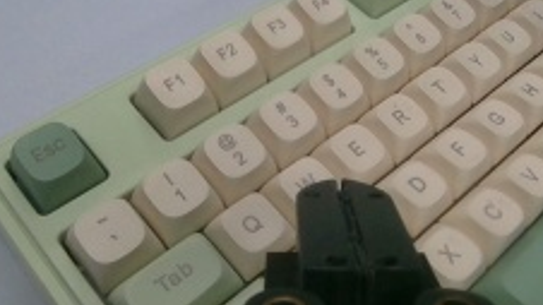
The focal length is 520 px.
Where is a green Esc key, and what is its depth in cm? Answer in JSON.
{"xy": [56, 164], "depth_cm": 12.9}
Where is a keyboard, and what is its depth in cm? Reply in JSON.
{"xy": [505, 73], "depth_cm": 17.4}
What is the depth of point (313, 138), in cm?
14.8
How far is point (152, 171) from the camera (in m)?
0.13
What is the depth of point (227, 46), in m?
0.15
